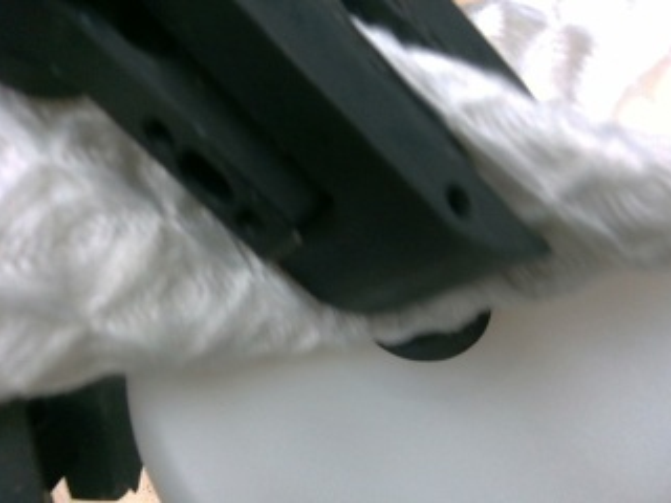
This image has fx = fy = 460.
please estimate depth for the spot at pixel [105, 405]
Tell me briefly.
0.062 m from the camera.
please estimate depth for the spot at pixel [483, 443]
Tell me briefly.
0.052 m from the camera.
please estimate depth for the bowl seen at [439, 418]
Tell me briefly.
0.054 m from the camera.
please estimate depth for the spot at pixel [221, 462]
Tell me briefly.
0.053 m from the camera.
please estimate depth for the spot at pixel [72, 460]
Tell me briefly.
0.065 m from the camera.
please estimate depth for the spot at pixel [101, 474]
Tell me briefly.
0.066 m from the camera.
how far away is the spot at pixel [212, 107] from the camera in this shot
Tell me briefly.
0.048 m, roughly.
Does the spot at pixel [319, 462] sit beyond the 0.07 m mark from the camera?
no
